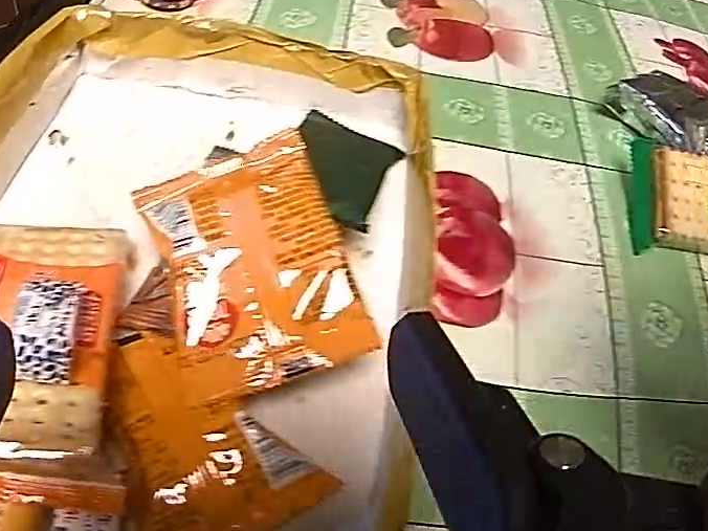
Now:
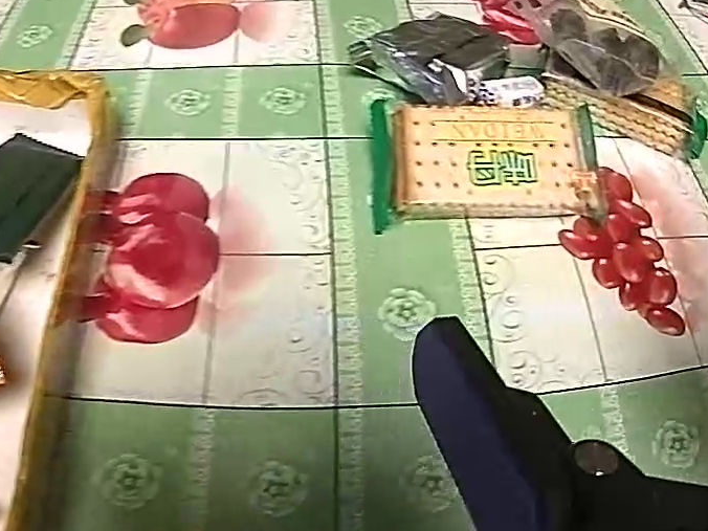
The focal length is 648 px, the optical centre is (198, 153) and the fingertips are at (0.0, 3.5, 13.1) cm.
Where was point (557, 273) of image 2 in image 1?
out of view
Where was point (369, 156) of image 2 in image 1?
[622, 187]
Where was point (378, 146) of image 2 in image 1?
[635, 178]
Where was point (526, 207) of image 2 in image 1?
out of view
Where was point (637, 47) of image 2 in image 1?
out of view
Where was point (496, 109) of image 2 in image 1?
out of view
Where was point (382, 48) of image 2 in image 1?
[633, 94]
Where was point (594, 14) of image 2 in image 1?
out of view
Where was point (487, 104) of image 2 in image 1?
out of view
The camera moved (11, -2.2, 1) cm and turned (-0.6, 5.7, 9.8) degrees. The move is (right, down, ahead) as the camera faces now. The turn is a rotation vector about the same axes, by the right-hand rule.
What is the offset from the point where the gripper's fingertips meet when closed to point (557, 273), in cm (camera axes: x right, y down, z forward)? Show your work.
Same point in image 1: out of view, so can't triangulate
Depth ≈ 23.5 cm
Right of the camera ≈ 14.9 cm
Down from the camera ≈ 5.0 cm
Offset = (right, down, depth) - fingertips = (14.9, 5.0, 23.5) - (0.0, 3.5, 13.1) = (14.9, 1.5, 10.4) cm
Would the fingertips close on that exact spot? no
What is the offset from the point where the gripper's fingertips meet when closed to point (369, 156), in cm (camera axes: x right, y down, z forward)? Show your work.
Same point in image 1: (622, 187)
Lens distortion: too large to triangulate
Depth ≈ 29.3 cm
Right of the camera ≈ 7.9 cm
Down from the camera ≈ 0.1 cm
Offset = (right, down, depth) - fingertips = (7.9, 0.1, 29.3) - (0.0, 3.5, 13.1) = (7.9, -3.4, 16.2) cm
Would the fingertips close on that exact spot? no
